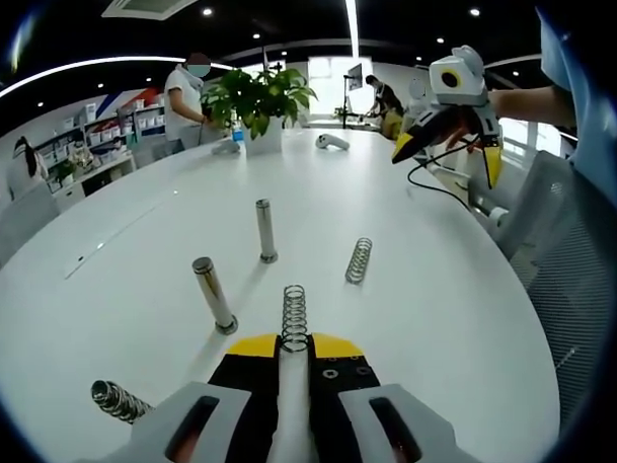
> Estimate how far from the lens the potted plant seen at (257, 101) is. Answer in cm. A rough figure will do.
58 centimeters
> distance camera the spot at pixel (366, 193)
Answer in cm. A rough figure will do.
35 centimeters
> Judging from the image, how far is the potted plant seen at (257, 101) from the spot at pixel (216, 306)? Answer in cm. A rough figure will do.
66 centimeters
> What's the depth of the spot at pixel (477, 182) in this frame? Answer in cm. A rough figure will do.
91 centimeters
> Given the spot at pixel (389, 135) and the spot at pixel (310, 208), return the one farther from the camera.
the spot at pixel (389, 135)
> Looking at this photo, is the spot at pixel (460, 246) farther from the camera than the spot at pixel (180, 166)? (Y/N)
N
